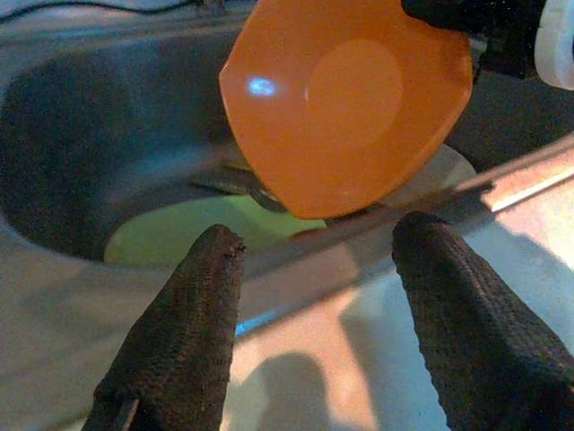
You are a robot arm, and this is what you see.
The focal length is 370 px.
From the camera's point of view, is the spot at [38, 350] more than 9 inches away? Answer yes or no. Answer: No.
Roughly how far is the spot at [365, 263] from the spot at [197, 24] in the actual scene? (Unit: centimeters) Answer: About 39.2 centimeters.
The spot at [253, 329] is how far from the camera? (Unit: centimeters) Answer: Maybe 13.8 centimeters.
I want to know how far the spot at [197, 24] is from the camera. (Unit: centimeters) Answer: The camera is 43.1 centimeters from the spot at [197, 24].
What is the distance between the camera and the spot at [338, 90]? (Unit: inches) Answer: It's roughly 12.2 inches from the lens.
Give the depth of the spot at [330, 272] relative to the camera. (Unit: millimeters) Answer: I'd estimate 159 millimeters.
